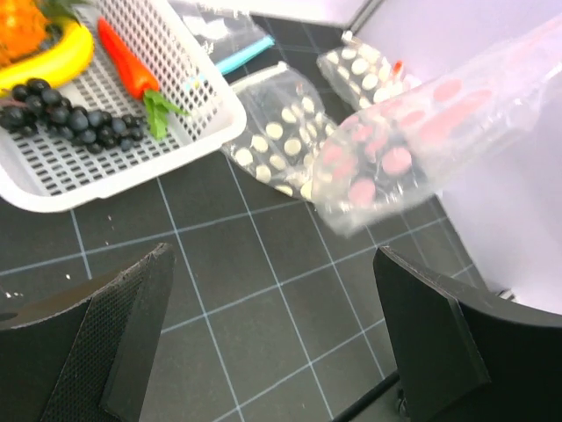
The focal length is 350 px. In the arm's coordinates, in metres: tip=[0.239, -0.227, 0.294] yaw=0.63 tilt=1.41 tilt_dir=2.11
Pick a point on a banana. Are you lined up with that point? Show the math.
Banana: pixel (61, 63)
Where the gripper would land, going straight down: (154, 343)
Offset right in the image ≈ -0.163 m
Offset up in the image ≈ 0.296 m
Image right, in the arm's axes = (cos(yaw), sin(yaw)) = (cos(0.63), sin(0.63)) = (0.808, 0.589)
Image up, in the arm's axes = (-sin(yaw), cos(yaw)) = (-0.589, 0.808)
Move = offset right * image right + offset up * image up = -0.163 * (0.808, 0.589) + 0.296 * (-0.589, 0.808) = (-0.306, 0.143) m
New position = tip + move = (0.239, -0.227) + (-0.306, 0.143) = (-0.067, -0.084) m
Length of the move = sqrt((-0.306)^2 + 0.143^2) = 0.338 m
Lined up (within 0.02 m)? 0.338 >= 0.02, so no
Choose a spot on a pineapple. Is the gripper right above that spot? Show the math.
Pineapple: pixel (24, 18)
Where the gripper would land, going straight down: (154, 343)
Offset right in the image ≈ -0.196 m
Offset up in the image ≈ 0.295 m
Image right, in the arm's axes = (cos(yaw), sin(yaw)) = (cos(0.63), sin(0.63)) = (0.808, 0.589)
Image up, in the arm's axes = (-sin(yaw), cos(yaw)) = (-0.589, 0.808)
Move = offset right * image right + offset up * image up = -0.196 * (0.808, 0.589) + 0.295 * (-0.589, 0.808) = (-0.332, 0.123) m
New position = tip + move = (0.239, -0.227) + (-0.332, 0.123) = (-0.093, -0.104) m
Length of the move = sqrt((-0.332)^2 + 0.123^2) = 0.354 m
Lined up (within 0.02 m)? 0.354 >= 0.02, so no
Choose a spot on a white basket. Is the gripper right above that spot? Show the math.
White basket: pixel (47, 175)
Where the gripper would land, going straight down: (154, 343)
Offset right in the image ≈ -0.143 m
Offset up in the image ≈ 0.165 m
Image right, in the arm's axes = (cos(yaw), sin(yaw)) = (cos(0.63), sin(0.63)) = (0.808, 0.589)
Image up, in the arm's axes = (-sin(yaw), cos(yaw)) = (-0.589, 0.808)
Move = offset right * image right + offset up * image up = -0.143 * (0.808, 0.589) + 0.165 * (-0.589, 0.808) = (-0.213, 0.049) m
New position = tip + move = (0.239, -0.227) + (-0.213, 0.049) = (0.026, -0.178) m
Length of the move = sqrt((-0.213)^2 + 0.049^2) = 0.219 m
Lined up (within 0.02 m)? 0.219 >= 0.02, so no
